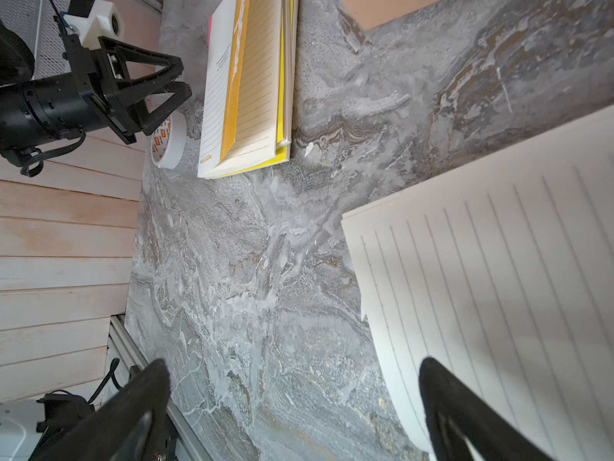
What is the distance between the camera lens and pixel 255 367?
10.27 inches

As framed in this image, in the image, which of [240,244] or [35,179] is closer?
[240,244]

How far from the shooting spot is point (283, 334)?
239 millimetres

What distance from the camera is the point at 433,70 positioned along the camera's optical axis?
0.17 m

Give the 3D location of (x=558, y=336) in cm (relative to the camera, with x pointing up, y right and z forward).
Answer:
(-4.6, 11.6, 12.5)

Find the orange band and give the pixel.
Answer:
(231,110)

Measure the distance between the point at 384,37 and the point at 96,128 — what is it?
31.1cm

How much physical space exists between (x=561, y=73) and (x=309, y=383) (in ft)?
0.79

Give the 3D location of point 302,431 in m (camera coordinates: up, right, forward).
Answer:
(-0.157, -0.004, 0.217)

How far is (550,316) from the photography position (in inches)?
4.90

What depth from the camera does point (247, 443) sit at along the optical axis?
0.26 m

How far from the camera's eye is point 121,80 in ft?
0.84

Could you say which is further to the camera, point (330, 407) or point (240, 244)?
point (240, 244)

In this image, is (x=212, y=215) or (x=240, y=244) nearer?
(x=240, y=244)

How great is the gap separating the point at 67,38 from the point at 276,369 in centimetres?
35.7

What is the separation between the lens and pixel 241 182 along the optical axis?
0.988ft

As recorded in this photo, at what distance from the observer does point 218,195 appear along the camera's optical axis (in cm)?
33.3

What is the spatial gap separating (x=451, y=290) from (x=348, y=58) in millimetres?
184
